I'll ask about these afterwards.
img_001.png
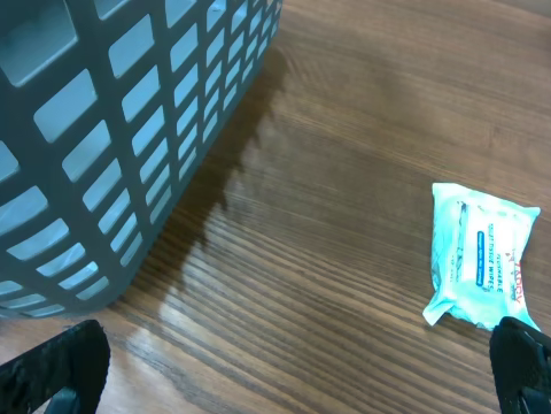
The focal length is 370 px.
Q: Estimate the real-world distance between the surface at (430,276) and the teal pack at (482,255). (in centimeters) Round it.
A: 5
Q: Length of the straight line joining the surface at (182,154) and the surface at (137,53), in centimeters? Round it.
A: 10
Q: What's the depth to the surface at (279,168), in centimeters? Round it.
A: 33
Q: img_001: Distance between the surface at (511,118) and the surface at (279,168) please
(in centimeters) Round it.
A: 27
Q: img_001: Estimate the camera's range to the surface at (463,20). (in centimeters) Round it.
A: 49
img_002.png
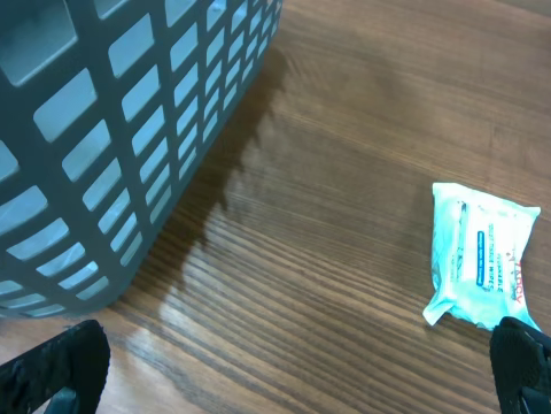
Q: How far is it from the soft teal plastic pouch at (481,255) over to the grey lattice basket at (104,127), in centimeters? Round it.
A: 24
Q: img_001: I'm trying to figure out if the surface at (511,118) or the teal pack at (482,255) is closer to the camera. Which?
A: teal pack at (482,255)
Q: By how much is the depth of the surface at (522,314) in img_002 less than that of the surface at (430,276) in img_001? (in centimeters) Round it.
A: 6
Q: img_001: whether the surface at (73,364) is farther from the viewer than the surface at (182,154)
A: no
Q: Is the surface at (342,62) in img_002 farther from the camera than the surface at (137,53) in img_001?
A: yes
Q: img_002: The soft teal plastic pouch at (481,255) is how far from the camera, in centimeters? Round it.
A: 25
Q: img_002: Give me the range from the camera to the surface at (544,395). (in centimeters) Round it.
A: 7
